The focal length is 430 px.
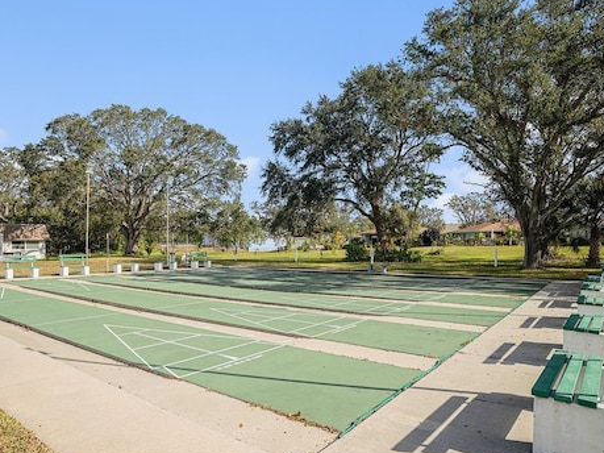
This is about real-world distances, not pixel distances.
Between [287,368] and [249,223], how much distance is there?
42938 millimetres

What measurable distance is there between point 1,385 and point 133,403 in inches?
86.3

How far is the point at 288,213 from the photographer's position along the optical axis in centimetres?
3825

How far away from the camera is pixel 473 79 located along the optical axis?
23.3 m

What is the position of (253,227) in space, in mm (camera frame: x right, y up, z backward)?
(-5679, -112, -49710)

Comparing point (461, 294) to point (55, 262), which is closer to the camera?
point (461, 294)

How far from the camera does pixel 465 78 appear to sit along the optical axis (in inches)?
936

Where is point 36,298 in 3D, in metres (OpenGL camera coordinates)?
(-9.62, -2.59, -14.97)

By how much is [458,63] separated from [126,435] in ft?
77.0

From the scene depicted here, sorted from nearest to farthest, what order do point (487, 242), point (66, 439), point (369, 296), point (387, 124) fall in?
1. point (66, 439)
2. point (369, 296)
3. point (387, 124)
4. point (487, 242)

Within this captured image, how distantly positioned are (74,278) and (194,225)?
1002 inches

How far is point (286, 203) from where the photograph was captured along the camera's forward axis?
38563 millimetres

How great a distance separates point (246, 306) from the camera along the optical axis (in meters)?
13.0

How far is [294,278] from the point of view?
22.7 m

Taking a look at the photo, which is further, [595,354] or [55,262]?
[55,262]

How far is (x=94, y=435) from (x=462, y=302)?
1207 centimetres

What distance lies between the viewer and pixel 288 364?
22.5ft

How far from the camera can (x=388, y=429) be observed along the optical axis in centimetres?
433

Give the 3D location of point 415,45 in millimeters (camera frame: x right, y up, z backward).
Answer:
(6316, 10179, -25532)

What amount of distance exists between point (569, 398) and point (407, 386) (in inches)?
91.4

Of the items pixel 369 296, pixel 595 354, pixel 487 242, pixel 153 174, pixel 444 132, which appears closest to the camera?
pixel 595 354

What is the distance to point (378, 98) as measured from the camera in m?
33.4

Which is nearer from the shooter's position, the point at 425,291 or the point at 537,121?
the point at 425,291
